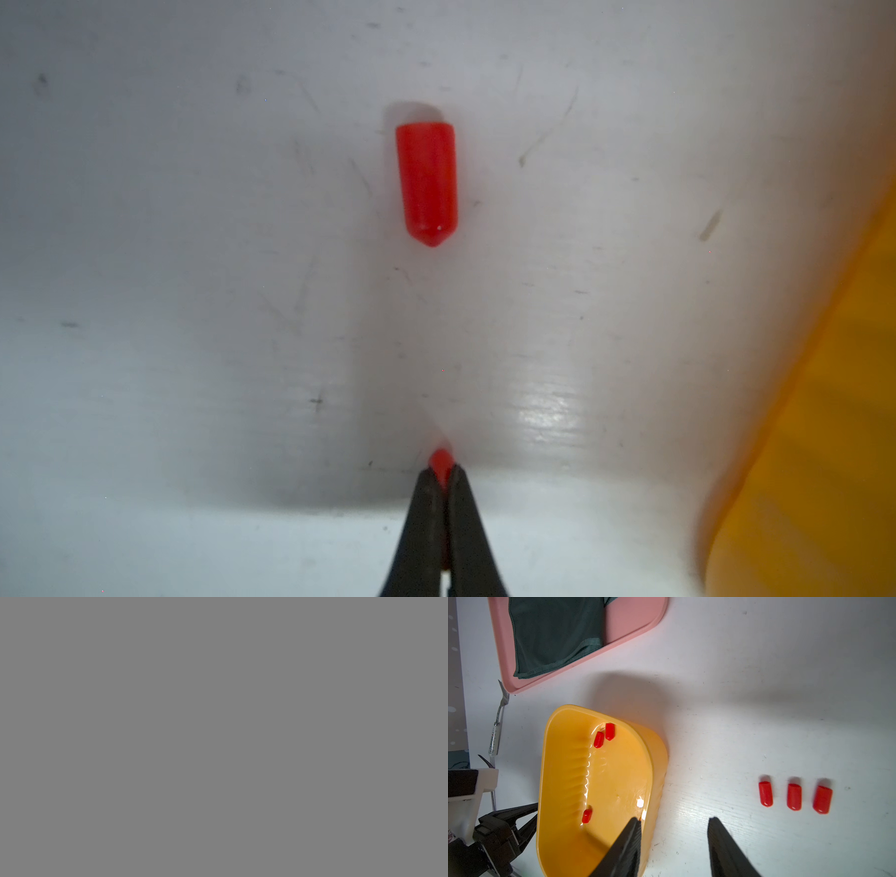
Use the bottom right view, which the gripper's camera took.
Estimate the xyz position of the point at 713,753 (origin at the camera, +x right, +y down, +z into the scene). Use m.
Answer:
(0.049, 0.020, 0.189)

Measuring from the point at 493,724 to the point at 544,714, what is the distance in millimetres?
195

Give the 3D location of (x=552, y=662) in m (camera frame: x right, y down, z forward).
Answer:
(-0.206, -0.118, 0.270)

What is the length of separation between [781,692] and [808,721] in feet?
0.12

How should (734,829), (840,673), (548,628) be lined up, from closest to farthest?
(840,673) < (734,829) < (548,628)

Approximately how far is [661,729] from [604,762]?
0.11m

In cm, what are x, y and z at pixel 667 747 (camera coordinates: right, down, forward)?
(-0.6, 1.5, 21.0)

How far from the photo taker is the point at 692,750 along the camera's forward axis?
0.20 metres

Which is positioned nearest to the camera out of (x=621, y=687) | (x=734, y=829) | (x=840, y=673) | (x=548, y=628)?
(x=840, y=673)

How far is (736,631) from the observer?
0.17 meters

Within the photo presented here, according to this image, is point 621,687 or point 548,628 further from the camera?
point 548,628

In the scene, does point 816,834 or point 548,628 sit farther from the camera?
point 548,628

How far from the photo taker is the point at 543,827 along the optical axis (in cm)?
21.7

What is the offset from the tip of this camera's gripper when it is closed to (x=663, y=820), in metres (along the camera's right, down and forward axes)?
(-0.014, 0.061, 0.125)

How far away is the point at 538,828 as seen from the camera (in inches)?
8.43

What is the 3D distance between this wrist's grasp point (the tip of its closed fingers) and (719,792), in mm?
111

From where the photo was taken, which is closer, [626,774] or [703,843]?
[703,843]

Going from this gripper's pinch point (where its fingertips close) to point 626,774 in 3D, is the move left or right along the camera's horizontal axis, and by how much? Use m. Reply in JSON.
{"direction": "left", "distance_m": 0.069}

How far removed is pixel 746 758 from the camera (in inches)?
6.91

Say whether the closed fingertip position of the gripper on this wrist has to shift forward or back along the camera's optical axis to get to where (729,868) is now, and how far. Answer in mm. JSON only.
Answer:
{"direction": "back", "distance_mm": 30}

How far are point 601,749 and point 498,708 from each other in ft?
0.98

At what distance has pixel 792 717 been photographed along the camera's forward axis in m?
0.16

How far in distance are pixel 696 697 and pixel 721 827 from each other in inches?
5.50

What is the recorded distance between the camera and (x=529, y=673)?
0.965 ft

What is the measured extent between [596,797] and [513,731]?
261mm

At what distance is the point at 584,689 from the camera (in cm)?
25.7

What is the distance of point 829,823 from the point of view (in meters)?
0.15
